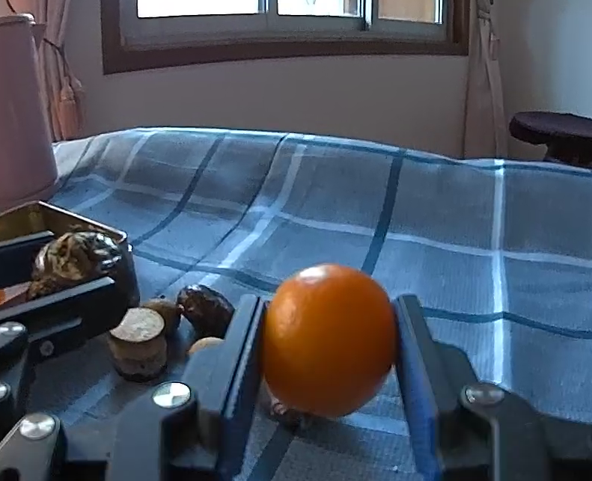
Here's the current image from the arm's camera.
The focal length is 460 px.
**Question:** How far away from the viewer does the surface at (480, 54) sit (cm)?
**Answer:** 217.7 cm.

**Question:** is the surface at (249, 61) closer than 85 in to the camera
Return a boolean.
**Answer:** True

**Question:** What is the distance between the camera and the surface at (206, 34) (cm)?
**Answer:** 138.0 cm.

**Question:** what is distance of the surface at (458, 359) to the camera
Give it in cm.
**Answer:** 9.3 cm.

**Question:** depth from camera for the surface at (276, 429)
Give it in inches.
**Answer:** 8.5 in.

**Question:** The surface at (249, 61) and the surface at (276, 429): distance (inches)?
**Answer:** 56.3 in.

